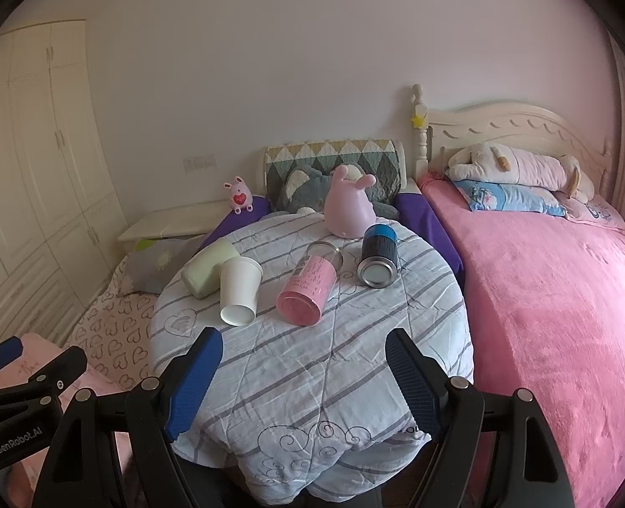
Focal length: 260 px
### At which pixel can you see a pink jar, and how far away, in cm?
column 308, row 286, 35.0 centimetres

### Which is nearer to the camera, would you say: the green cup or the point at column 518, row 188?
The green cup

### Tell me the distance from the camera to the round table located at column 266, row 388. (in cm)
28.0 centimetres

### How far from the camera would you say the point at column 399, row 393 is? (in cm)
25.3 centimetres

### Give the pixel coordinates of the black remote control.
Not visible

### Locate a blue can and estimate the distance from the camera (cm).
column 377, row 255, 39.2 centimetres

